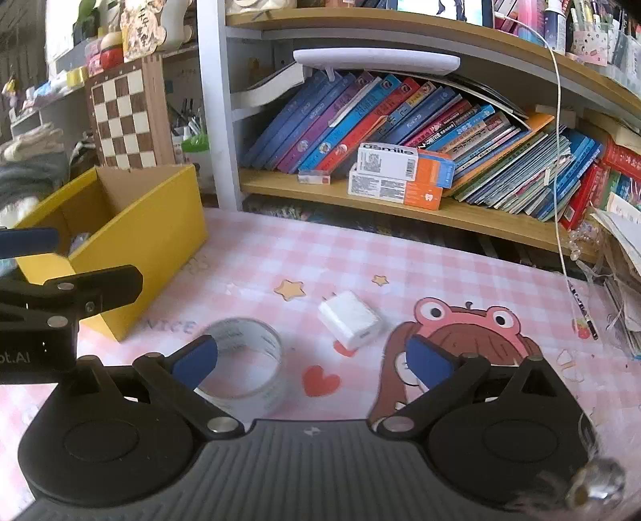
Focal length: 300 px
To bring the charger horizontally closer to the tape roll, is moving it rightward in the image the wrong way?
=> yes
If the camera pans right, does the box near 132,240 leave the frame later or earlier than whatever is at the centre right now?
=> earlier
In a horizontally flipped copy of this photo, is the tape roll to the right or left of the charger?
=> right
